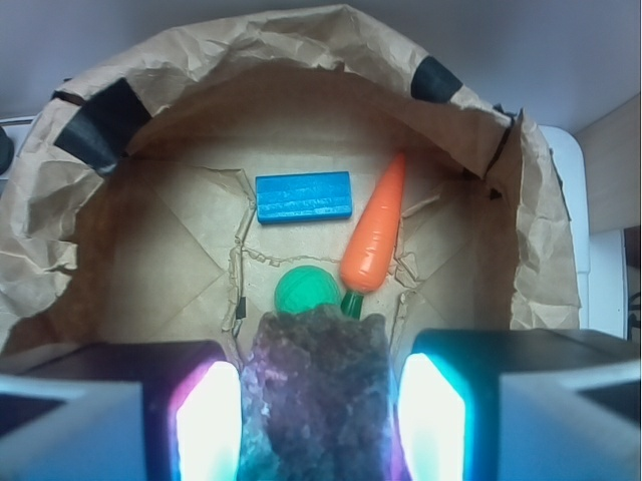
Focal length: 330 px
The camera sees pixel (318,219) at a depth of 0.220 m.
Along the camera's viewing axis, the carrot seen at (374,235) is 0.199 m out.
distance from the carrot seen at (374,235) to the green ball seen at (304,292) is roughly 0.054 m
